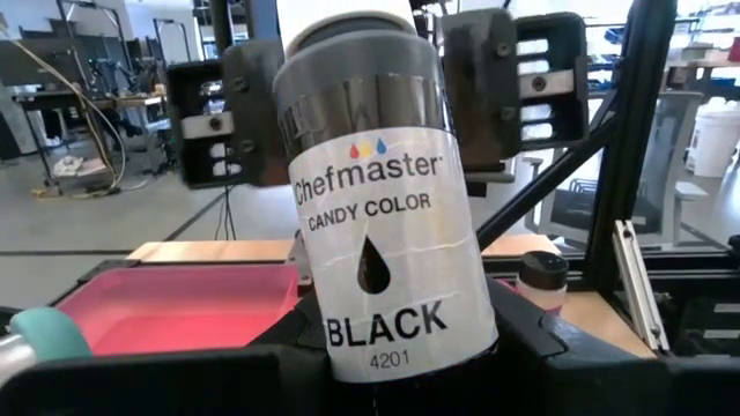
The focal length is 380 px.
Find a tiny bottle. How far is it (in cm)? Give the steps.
Position in the image: (544, 273)
Edges: (519, 275), (566, 286)
Size in the image = sqrt((566 - 519)**2 + (286 - 275)**2) = 48 px
Actual size ~ 4.5 cm
Distance from the camera = focal length * actual size / size in the image = 380 * 4.5 / 48 = 35.6 cm
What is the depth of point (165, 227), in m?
2.866
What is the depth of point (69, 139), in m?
3.947
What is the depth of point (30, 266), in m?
2.380
